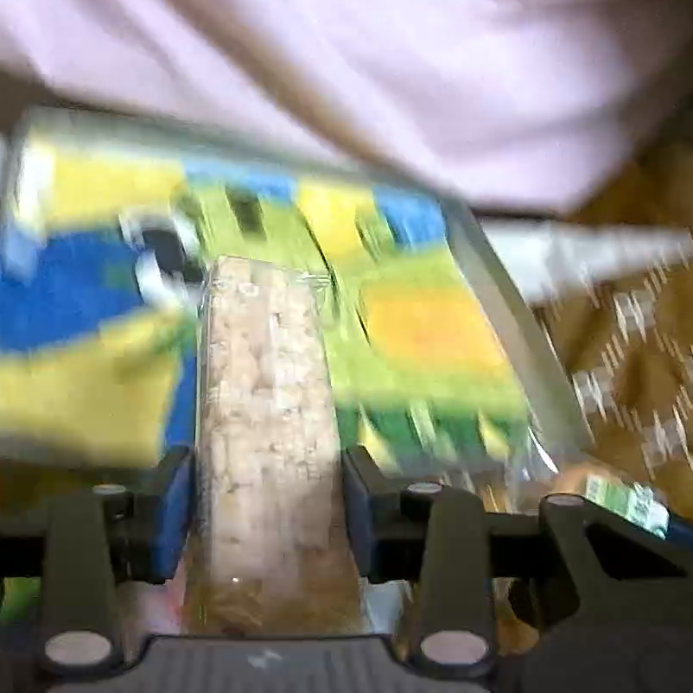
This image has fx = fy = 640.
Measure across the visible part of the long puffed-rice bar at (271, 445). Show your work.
Real size ≈ 3.2 cm
Edge pixels: (200, 445), (338, 445)
Size in pixels = 338 − 200 = 138 px
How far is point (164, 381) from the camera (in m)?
0.326
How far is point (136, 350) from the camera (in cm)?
33.4
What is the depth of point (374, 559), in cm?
10.4
